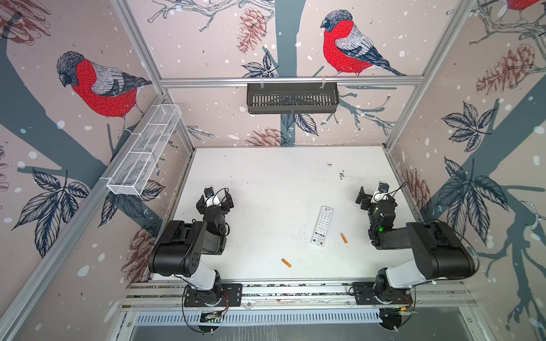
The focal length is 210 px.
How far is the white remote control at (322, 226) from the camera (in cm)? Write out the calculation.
Edges: (317, 245), (326, 207)
Real size ≈ 17.7 cm
Size in the image = √((326 - 317)² + (245 - 207)²) = 39 px
Depth = focal length · real size / size in the image = 210 · 17.7 / 39 = 95.3 cm
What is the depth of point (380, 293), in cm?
67.7
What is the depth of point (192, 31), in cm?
84.1
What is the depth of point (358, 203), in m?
0.88
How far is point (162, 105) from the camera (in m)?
0.94
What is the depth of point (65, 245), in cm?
51.4
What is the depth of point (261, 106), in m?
0.96
